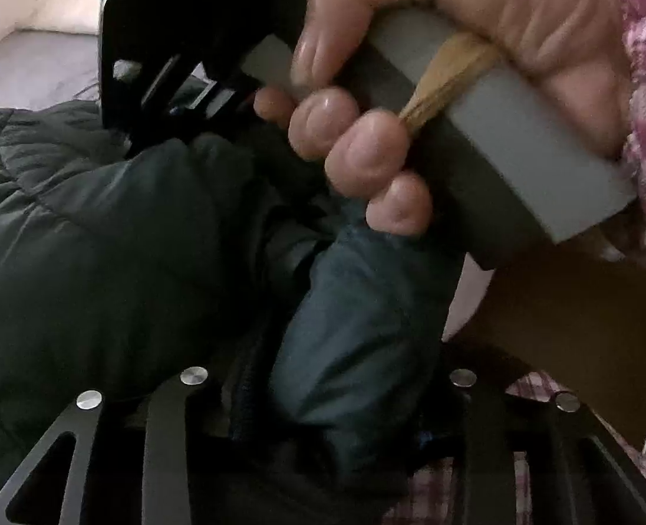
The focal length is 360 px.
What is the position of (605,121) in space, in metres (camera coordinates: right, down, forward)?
(0.061, -0.029, 0.055)

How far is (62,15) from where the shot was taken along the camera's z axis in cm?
63.0

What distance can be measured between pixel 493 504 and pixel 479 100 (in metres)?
0.084

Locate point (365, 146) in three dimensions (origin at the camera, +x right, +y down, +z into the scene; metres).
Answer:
(0.010, -0.026, 0.077)

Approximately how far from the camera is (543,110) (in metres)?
0.064

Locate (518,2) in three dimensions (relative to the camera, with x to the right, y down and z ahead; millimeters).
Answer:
(41, -53, 52)

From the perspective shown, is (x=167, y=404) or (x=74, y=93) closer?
(x=167, y=404)

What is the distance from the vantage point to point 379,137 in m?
0.075

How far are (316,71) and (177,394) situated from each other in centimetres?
9.0

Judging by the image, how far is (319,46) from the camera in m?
0.076

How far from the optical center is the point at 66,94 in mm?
375

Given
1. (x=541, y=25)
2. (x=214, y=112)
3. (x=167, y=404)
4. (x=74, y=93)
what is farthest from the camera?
(x=74, y=93)

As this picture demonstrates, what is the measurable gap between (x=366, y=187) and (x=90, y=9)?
2.764 ft

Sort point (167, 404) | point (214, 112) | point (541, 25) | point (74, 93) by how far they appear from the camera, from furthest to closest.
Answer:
point (74, 93) > point (214, 112) > point (167, 404) > point (541, 25)

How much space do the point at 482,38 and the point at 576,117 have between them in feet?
0.093

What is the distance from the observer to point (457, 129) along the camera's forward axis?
7.6 centimetres

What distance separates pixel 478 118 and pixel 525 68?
0.017 metres

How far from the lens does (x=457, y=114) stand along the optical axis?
7.4 cm

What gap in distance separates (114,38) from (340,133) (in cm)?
9.9

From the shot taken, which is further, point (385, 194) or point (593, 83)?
point (385, 194)

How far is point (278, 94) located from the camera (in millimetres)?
114

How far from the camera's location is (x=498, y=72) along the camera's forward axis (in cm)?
6.5
